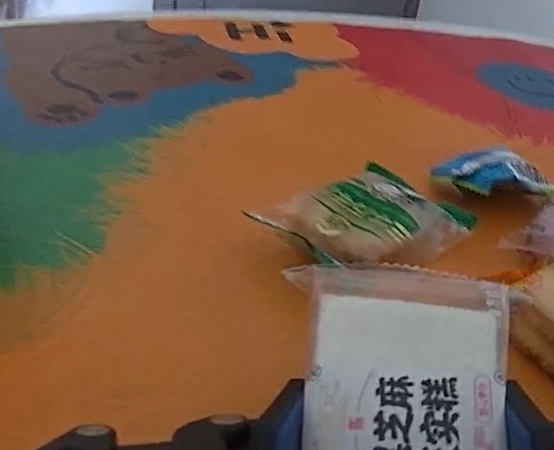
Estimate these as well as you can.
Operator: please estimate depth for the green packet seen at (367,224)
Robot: 233 mm
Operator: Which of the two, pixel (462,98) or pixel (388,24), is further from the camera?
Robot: pixel (388,24)
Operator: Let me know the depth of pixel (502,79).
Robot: 440 mm
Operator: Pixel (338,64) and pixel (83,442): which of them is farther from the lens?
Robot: pixel (338,64)
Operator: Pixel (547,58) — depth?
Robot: 506 mm
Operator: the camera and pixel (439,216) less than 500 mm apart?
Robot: yes
